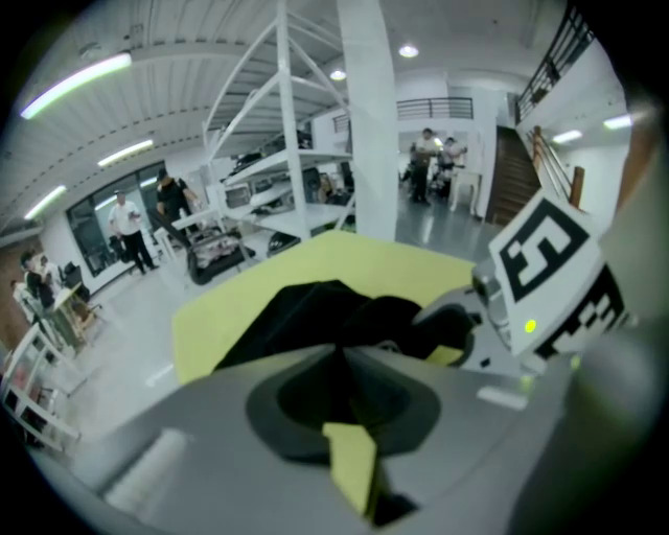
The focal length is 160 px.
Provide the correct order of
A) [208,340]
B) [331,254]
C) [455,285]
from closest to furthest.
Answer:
[208,340] → [455,285] → [331,254]

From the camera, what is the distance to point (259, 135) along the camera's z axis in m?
1.19

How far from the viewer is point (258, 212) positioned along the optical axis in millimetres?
1157

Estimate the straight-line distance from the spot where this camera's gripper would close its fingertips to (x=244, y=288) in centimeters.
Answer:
33.5

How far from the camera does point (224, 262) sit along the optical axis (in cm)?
97.9

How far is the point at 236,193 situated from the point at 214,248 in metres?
4.03

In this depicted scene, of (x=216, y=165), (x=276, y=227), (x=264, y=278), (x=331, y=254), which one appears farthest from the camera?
(x=216, y=165)

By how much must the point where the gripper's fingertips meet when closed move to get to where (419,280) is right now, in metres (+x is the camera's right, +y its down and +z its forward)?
(0.185, -0.026, 0.227)

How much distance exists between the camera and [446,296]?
0.509 ft

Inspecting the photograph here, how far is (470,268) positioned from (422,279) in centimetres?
17.4

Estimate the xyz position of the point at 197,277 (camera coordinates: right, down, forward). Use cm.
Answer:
(-88.4, 5.5, 80.9)

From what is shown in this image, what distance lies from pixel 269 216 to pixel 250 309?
1107 millimetres

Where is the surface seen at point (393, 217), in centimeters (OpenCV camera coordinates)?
(41.4, -36.8, 106.6)

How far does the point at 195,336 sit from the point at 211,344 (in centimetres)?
5.1

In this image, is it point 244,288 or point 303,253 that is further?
point 303,253

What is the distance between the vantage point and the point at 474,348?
0.09 metres

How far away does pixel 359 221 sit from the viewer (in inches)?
43.85

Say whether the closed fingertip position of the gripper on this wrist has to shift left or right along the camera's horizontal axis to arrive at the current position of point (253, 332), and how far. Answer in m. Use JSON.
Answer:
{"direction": "left", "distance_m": 0.146}

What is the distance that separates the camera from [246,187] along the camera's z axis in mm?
3984

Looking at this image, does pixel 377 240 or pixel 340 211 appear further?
pixel 340 211

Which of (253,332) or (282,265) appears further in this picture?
(282,265)

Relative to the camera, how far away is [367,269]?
15.26 inches

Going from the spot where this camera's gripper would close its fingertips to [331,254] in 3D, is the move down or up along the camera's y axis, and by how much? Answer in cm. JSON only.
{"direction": "up", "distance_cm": 9.6}

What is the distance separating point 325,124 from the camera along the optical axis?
216.41 inches

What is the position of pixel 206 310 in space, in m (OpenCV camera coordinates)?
(-0.294, 0.096, 0.292)

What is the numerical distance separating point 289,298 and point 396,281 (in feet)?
0.77

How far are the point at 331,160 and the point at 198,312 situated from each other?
1.25 meters
